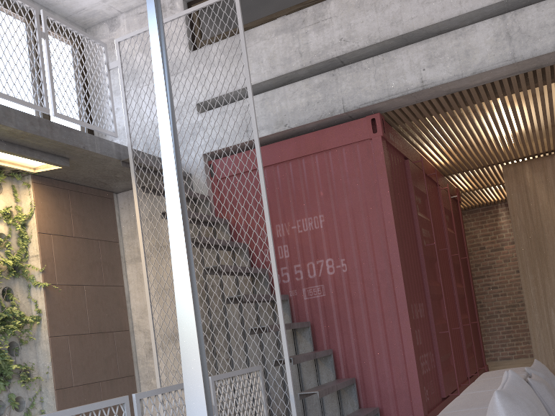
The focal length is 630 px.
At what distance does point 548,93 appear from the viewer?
6624 mm

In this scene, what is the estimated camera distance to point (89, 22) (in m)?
7.61

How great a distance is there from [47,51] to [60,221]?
168 centimetres

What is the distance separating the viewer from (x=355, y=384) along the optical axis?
19.2ft

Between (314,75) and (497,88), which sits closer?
(497,88)

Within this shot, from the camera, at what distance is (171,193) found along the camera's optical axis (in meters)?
2.36

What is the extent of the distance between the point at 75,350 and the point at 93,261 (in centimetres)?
101

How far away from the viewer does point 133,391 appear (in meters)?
6.69

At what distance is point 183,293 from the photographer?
229cm

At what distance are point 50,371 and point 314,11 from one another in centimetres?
431

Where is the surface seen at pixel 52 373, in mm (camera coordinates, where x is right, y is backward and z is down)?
(-2120, -5718, 1552)

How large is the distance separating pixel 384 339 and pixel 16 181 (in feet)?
12.7

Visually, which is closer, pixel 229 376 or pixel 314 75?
pixel 229 376

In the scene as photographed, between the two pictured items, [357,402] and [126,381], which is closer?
[357,402]

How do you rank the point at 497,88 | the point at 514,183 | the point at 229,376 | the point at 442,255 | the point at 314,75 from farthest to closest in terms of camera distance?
the point at 514,183 > the point at 442,255 > the point at 314,75 > the point at 497,88 > the point at 229,376

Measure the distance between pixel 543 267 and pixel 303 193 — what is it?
14.3 ft

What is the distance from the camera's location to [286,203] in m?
6.50

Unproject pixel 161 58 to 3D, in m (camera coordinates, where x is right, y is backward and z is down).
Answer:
(-0.44, -2.45, -0.56)

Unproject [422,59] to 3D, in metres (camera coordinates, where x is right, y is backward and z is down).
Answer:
(1.30, -5.99, -1.33)

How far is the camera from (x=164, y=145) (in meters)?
2.40

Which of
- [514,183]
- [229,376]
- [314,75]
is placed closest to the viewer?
[229,376]

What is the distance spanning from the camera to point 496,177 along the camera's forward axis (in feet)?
37.0

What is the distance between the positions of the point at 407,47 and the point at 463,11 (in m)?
0.54
